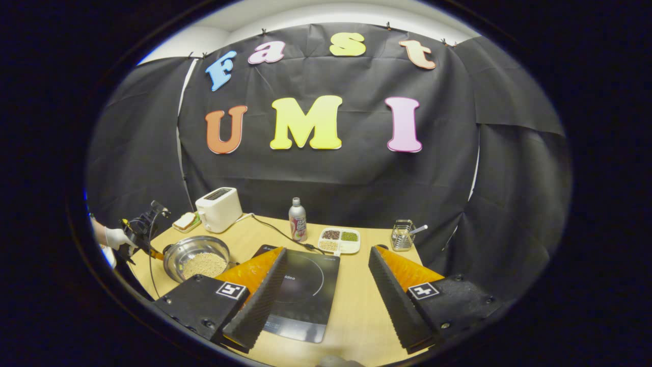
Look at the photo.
From the camera, the spot at pixel [228, 174] is more distant than the pot at [196, 250] by 15.9 inches.
The camera is separated from the cooktop at [305, 285] by 14.1 inches.
distance from the cooktop at [305, 285] to the pot at [196, 250] is roughly 17.0 inches
The spot at pixel [369, 296] sits 13.7 inches from the camera.
Of the pair the spot at pixel [293, 115] and the spot at pixel [284, 215], the one farther out is the spot at pixel [284, 215].
Measured from the camera, the spot at pixel [333, 206] is 31.6 inches away.
